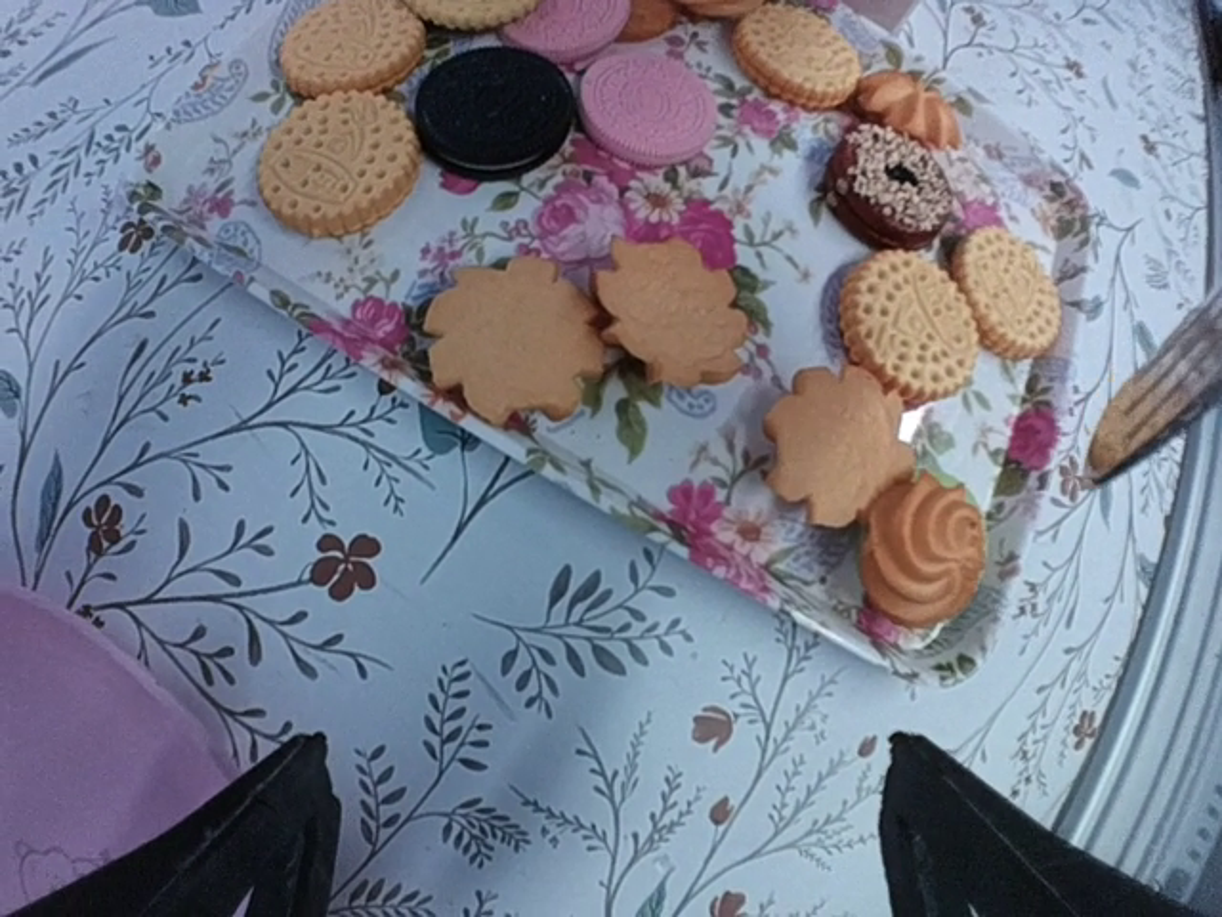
If an outpainting tool extended the scene outward past the brown cookie at (520, 344), away from the swirl cookie at (923, 553), which border would grow, right or left?
Answer:
left
Which way does the swirl cookie at (923, 553) travel if it's shoved inward, toward the photo's middle, right or left?
Answer:
left
